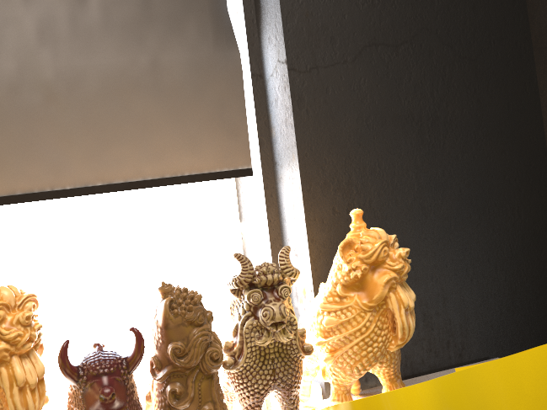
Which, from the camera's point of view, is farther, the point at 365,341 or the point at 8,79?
the point at 8,79

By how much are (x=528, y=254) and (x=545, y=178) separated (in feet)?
1.03

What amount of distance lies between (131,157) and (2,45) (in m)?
0.58

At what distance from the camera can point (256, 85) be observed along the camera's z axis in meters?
2.79

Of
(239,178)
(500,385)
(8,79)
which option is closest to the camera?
(500,385)

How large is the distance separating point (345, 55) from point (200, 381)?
1295 millimetres

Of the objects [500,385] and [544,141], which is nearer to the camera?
[500,385]

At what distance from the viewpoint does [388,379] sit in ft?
7.63

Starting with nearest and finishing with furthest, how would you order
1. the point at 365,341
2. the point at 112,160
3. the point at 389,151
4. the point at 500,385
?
1. the point at 500,385
2. the point at 365,341
3. the point at 112,160
4. the point at 389,151

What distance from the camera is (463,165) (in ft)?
9.56

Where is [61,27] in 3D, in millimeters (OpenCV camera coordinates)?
(-731, -612, 2485)

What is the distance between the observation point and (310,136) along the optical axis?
2644mm

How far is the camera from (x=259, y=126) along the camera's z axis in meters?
2.80

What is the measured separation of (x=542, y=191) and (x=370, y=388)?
1.07 meters

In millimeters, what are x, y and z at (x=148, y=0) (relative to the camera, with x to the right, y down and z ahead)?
(-450, -740, 2616)

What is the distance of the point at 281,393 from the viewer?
2208mm

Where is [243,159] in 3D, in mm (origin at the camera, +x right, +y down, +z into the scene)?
(-113, -169, 2776)

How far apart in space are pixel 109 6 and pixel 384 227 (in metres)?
1.27

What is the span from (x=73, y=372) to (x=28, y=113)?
97 centimetres

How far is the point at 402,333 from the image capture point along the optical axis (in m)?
2.22

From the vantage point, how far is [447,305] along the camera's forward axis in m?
2.88

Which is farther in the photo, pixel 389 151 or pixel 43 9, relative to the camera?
pixel 389 151

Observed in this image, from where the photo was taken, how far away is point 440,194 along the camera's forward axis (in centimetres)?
287
